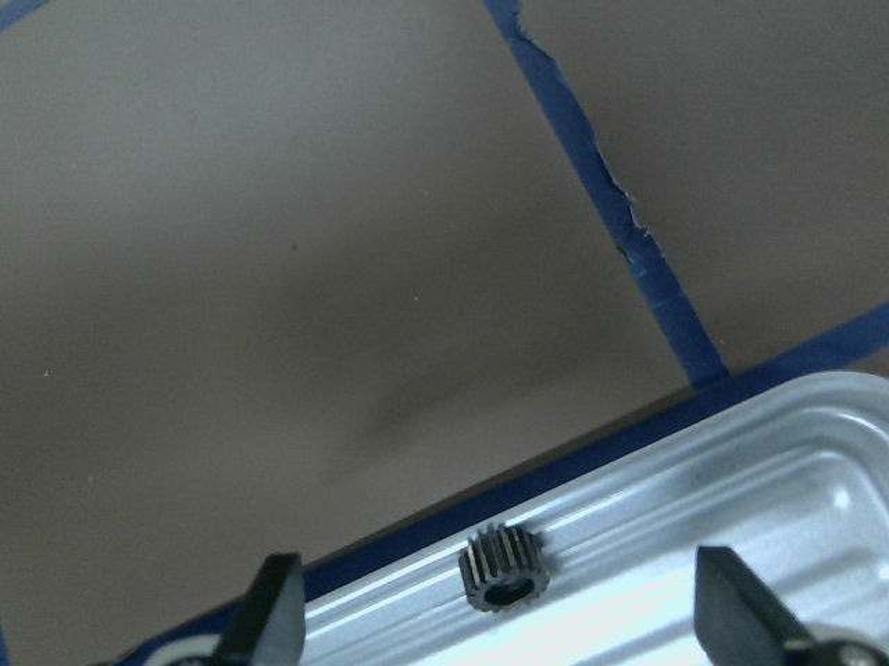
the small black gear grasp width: 0.02m
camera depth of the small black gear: 0.16m
